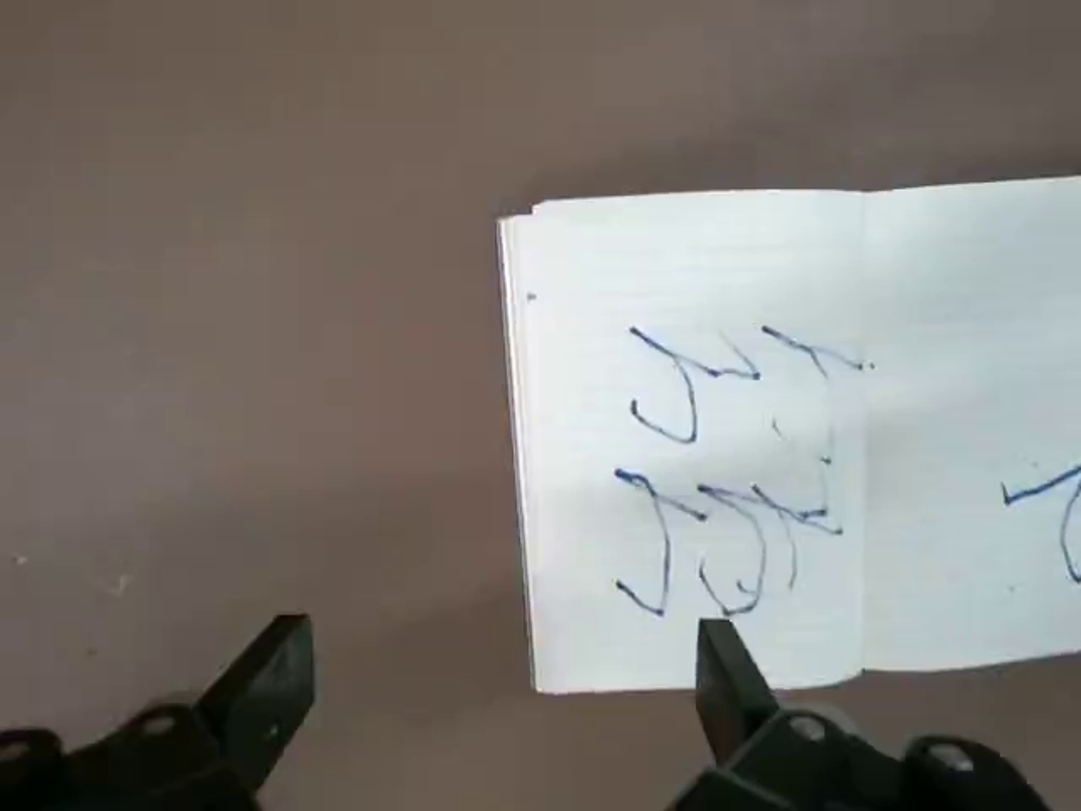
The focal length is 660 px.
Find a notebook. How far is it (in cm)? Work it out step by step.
Location: (798, 423)
Endpoints: (788, 191), (808, 685)
Size in pixels = sqrt((808 - 788)^2 + (685 - 191)^2) = 494 px
Real size: about 21.4 cm
Depth = focal length * real size / size in pixels = 660 * 21.4 / 494 = 28.6 cm
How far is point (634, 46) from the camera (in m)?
0.267
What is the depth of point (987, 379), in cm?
27.5
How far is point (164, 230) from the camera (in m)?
0.276
